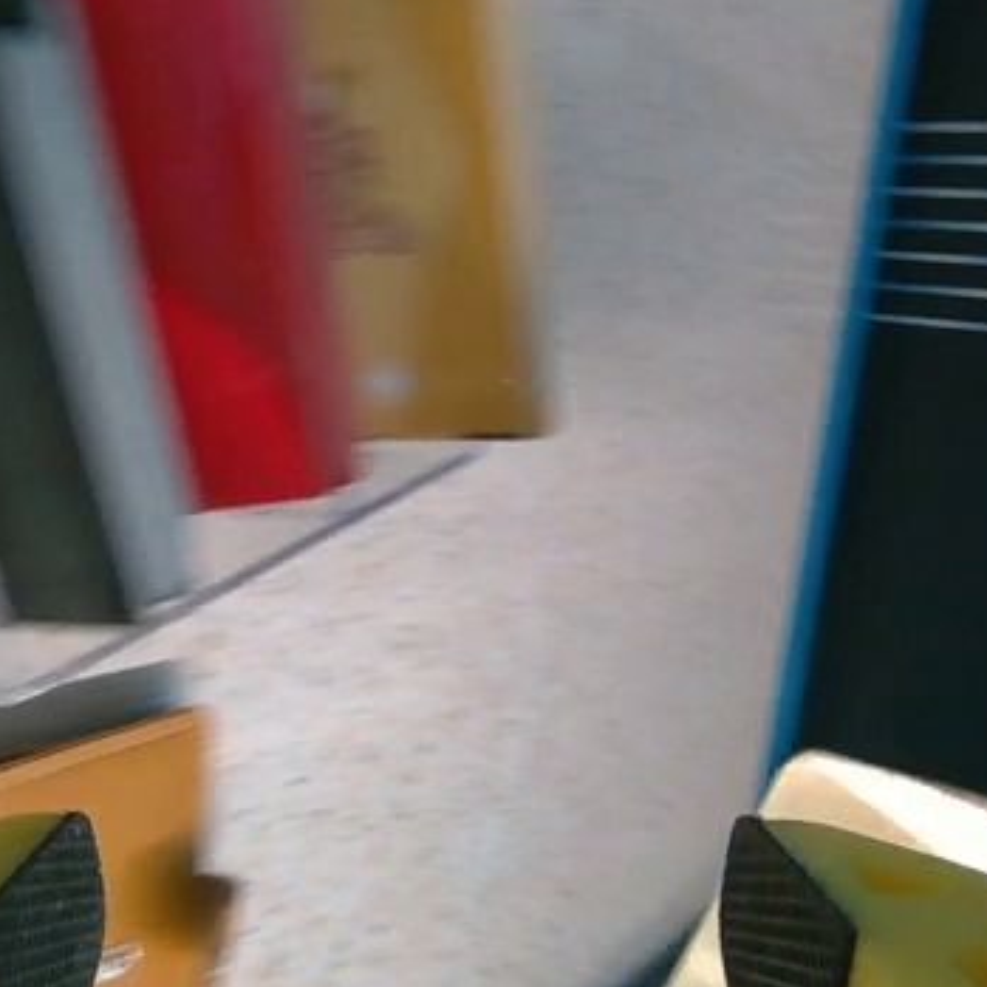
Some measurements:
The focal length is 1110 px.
| the closed tan-orange card holder at pixel (159, 824) z distance from camera | 9.4 in |
| required lateral move for the closed tan-orange card holder at pixel (159, 824) | left |
